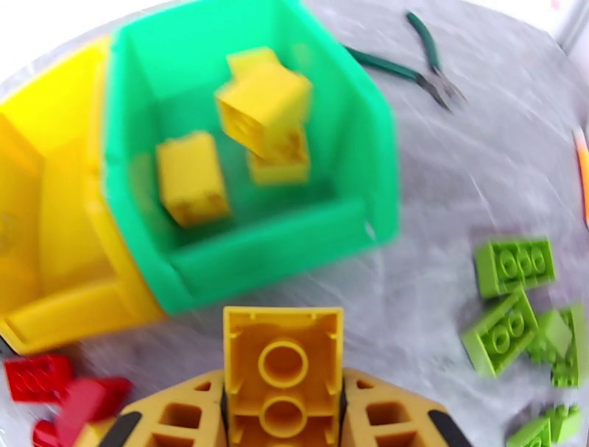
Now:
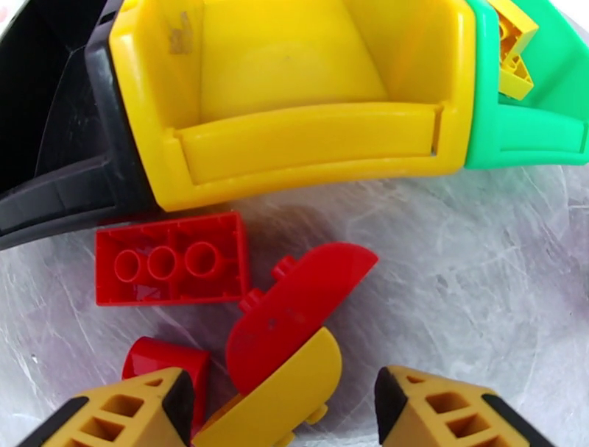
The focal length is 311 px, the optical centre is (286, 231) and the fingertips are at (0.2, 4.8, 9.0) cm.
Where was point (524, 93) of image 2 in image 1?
[298, 177]
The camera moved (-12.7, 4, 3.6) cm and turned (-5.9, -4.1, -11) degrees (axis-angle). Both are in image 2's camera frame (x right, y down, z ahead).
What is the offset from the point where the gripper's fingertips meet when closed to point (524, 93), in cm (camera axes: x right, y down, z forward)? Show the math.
Same point in image 1: (298, 177)
Lens distortion: too large to triangulate
Estimated depth ~ 13.4 cm
Right of the camera ~ 15.4 cm
Down from the camera ~ -8.9 cm
Offset = (right, down, depth) - fingertips = (15.4, -8.9, 13.4) - (0.2, 4.8, 9.0) = (15.2, -13.7, 4.4) cm
Is that point where the fingertips would close? no
